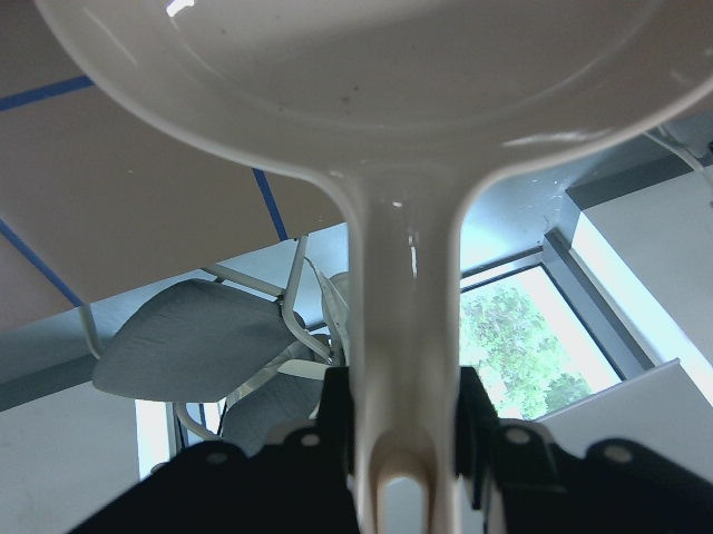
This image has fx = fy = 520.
- For this image, determine the depth of pixel (x=225, y=111).
- around 173 mm
- is pixel (x=290, y=302) further away than 3000 mm from cam
(yes/no)
- no
- How far is pixel (x=225, y=111) from pixel (x=438, y=378)?
- around 110 mm
- Judging by depth only, is pixel (x=50, y=230) nearer to the viewer than the beige dustpan seen at (x=390, y=79)? (yes/no)
- no
- Say the depth of pixel (x=359, y=21).
- around 184 mm
- Tell me the distance between pixel (x=359, y=21) and the beige dustpan seen at (x=390, y=79).
- around 22 mm
- Pixel (x=438, y=378) is less than 60 mm from camera, true? (yes/no)
- no
- What's the z-distance of pixel (x=259, y=174) from the camera?
- around 529 mm
